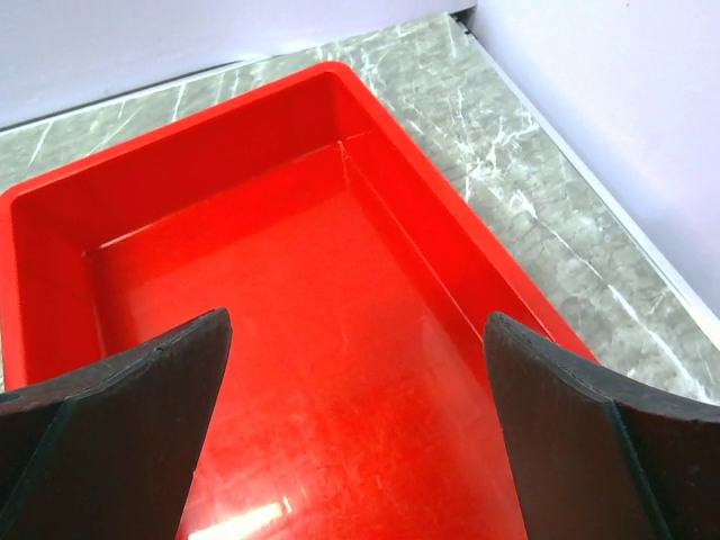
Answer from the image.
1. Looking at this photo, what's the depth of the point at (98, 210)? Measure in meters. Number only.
0.361
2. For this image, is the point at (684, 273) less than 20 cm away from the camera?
no
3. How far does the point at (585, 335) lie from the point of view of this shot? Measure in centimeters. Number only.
31.7
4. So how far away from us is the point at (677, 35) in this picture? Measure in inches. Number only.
12.3
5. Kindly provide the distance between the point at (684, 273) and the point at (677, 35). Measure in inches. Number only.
7.3
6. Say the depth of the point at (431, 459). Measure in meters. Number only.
0.278
